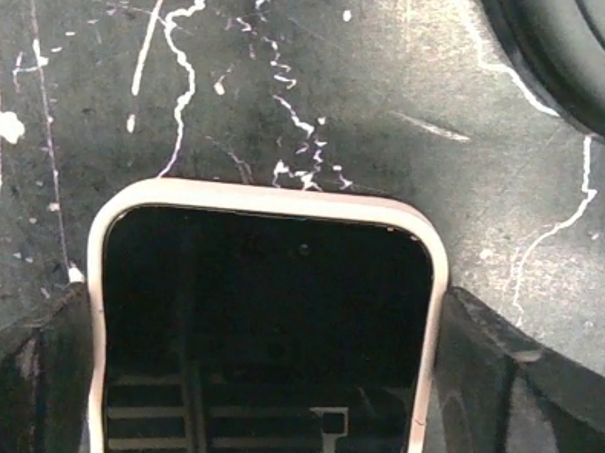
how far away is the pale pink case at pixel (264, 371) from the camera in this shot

~5.7 in

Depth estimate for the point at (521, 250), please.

~5.9 in

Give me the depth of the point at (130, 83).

~5.4 in

